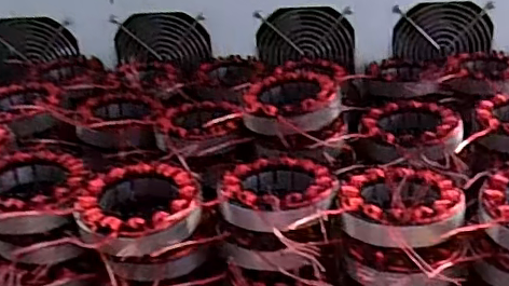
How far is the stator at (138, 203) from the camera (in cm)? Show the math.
Edges: (73, 211), (202, 211)
Real size ≈ 9.4 cm
Size in the image = 202 − 73 = 129 px
Focal length ≈ 600 px
Distance from the camera = focal length × real size / size in the image = 600 × 9.4 / 129 = 43.7 cm
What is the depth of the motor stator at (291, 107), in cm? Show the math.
Edges: (244, 109), (341, 97)
Real size ≈ 8.6 cm
Size in the image = √((341 − 244)² + (109 − 97)²) = 98 px
Distance from the camera = focal length × real size / size in the image = 600 × 8.6 / 98 = 52.7 cm
